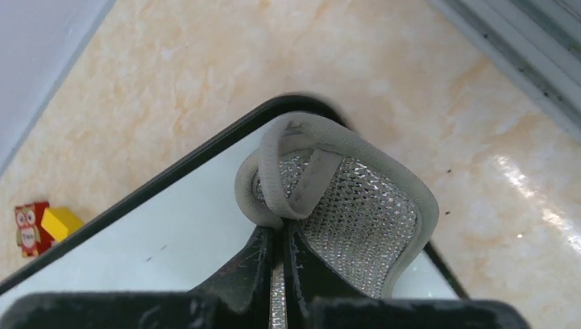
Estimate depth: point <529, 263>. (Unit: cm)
23.2 cm

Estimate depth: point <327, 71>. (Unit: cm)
29.7 cm

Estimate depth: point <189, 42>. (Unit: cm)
36.0 cm

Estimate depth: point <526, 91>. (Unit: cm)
23.7 cm

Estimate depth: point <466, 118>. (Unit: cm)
25.1 cm

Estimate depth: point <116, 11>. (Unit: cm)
40.8 cm

